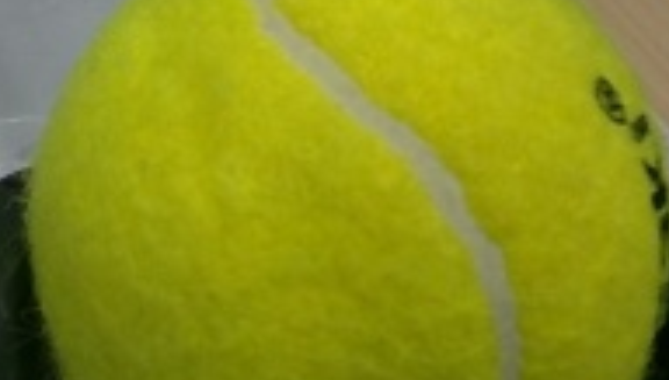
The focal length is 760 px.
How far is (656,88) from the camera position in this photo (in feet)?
1.316

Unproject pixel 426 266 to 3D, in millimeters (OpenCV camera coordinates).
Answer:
(6, 5, 54)

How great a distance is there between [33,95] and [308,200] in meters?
0.282

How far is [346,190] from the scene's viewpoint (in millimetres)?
54

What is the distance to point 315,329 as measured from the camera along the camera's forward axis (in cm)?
5.4

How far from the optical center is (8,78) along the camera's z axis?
1.004 feet

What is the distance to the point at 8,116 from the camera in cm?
29.7

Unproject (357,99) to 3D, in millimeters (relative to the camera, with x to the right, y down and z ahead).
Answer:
(2, -7, 55)

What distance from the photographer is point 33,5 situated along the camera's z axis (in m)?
0.327

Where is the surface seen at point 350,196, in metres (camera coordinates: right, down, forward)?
(0.001, 0.000, 0.054)

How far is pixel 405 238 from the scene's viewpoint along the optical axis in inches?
2.12

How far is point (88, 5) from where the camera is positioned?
0.332m

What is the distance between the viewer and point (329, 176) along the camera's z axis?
2.11 inches
